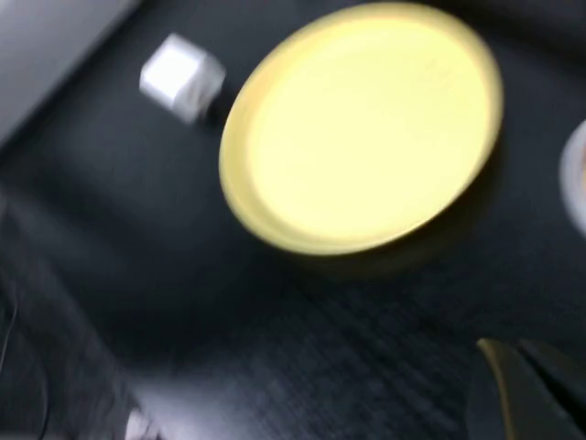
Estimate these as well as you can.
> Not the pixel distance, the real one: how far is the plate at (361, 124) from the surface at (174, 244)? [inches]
I'd say 6.4 inches.
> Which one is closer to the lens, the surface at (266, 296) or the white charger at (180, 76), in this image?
The surface at (266, 296).
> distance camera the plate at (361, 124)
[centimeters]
The depth is 38.5 centimeters.
